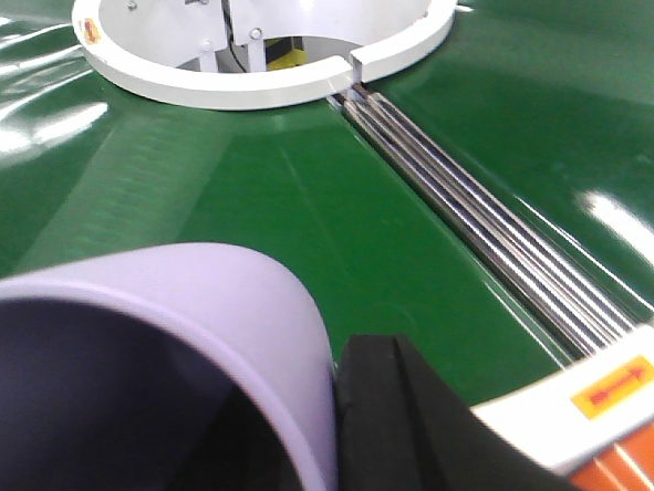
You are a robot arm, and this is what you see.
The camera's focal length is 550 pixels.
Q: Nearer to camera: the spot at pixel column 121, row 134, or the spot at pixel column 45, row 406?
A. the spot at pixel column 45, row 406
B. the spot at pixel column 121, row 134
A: A
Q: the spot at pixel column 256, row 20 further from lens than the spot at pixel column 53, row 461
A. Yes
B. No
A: A
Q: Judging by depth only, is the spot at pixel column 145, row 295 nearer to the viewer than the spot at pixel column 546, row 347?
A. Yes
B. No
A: A
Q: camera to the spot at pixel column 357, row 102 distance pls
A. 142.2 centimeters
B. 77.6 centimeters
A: B
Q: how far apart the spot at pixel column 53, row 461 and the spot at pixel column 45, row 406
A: 1.2 centimeters
